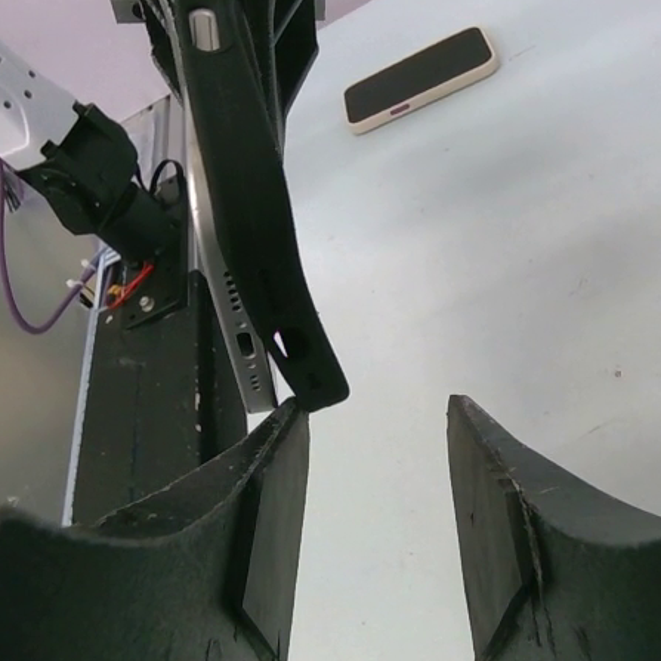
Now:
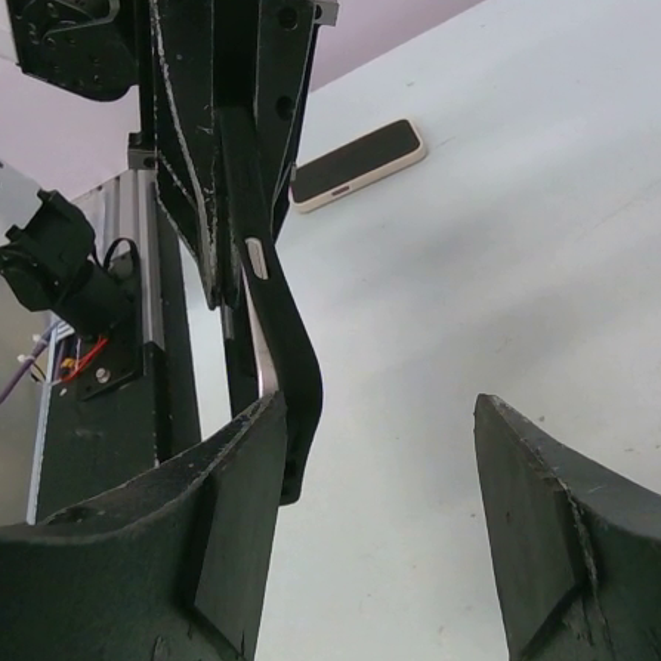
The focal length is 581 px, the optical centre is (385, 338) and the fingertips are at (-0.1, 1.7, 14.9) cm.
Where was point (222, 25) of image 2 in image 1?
out of view
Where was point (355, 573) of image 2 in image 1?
[399, 527]
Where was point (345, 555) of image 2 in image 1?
[389, 507]
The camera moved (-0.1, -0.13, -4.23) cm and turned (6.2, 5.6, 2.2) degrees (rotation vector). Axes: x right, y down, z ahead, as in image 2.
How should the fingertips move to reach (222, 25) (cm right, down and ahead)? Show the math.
Match in image 1: out of view, so can't triangulate
Depth by eye ≈ 23.0 cm
Right of the camera ≈ -6.5 cm
Down from the camera ≈ -12.6 cm
From the fingertips = (right, down, depth) − fingertips = (-6.5, -12.6, 23.0) − (-0.1, 1.7, 14.9) = (-6.4, -14.3, 8.1) cm
Between the fingers? no
